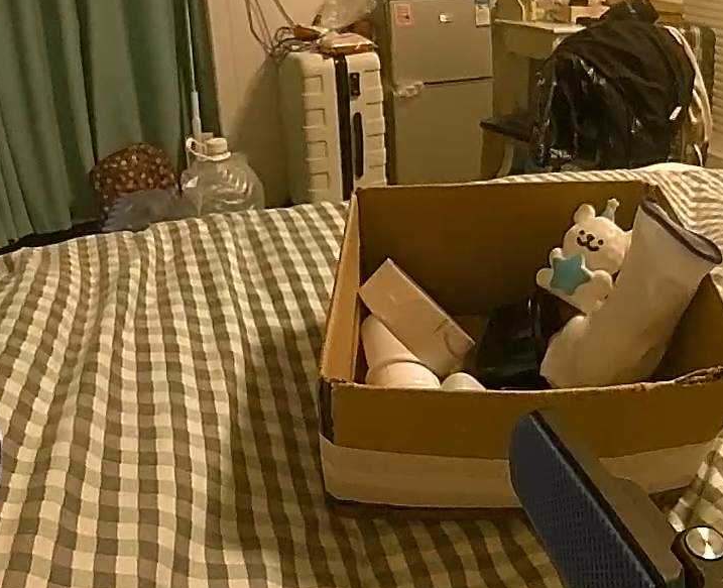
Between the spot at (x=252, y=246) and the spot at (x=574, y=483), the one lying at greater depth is the spot at (x=252, y=246).
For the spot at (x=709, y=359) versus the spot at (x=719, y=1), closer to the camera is the spot at (x=709, y=359).
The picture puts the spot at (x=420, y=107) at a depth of 2.03 m.
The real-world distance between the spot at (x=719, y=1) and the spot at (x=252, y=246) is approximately 2.89 m.
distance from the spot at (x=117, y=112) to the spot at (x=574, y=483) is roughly 2.39 m
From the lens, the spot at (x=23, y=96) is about 1.94 m away.
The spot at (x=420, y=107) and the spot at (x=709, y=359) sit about 1.85 m from each other.
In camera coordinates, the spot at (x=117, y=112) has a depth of 2.16 m.
